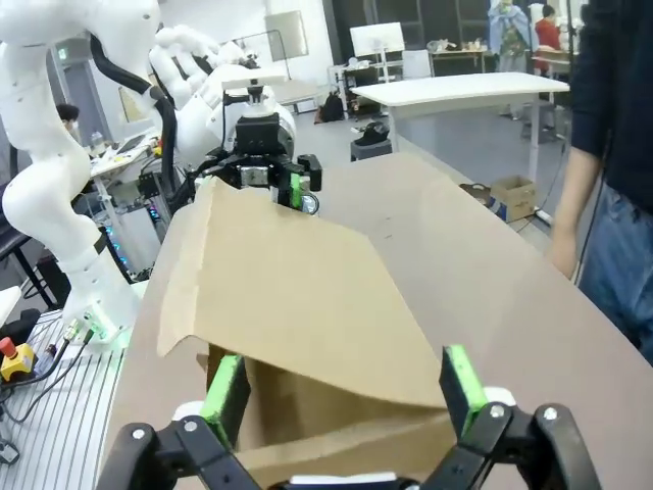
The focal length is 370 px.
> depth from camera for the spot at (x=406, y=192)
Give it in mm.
684mm
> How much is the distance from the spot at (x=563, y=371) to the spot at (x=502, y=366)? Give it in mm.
66mm
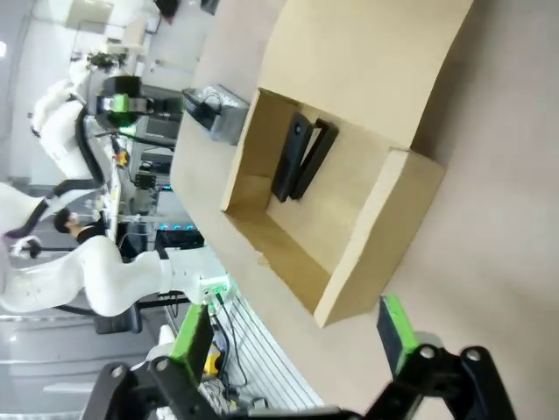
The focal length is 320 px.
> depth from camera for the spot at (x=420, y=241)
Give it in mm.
301mm
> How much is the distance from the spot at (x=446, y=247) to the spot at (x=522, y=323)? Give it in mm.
106mm
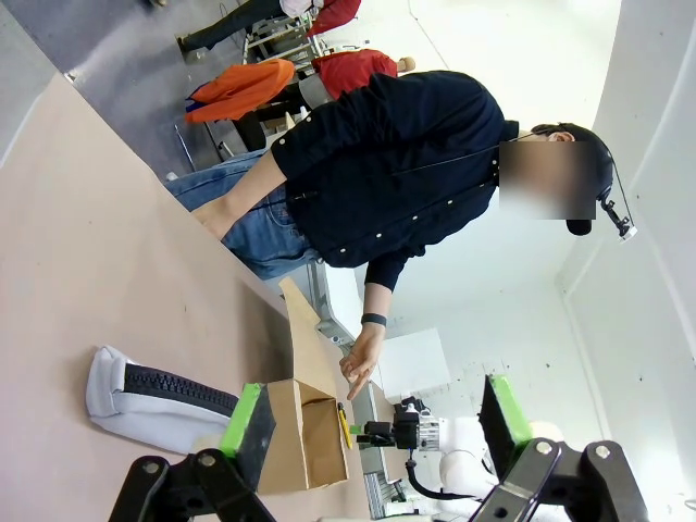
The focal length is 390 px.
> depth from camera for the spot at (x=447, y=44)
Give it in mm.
2567mm
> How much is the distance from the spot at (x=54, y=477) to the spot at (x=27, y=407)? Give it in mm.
64mm
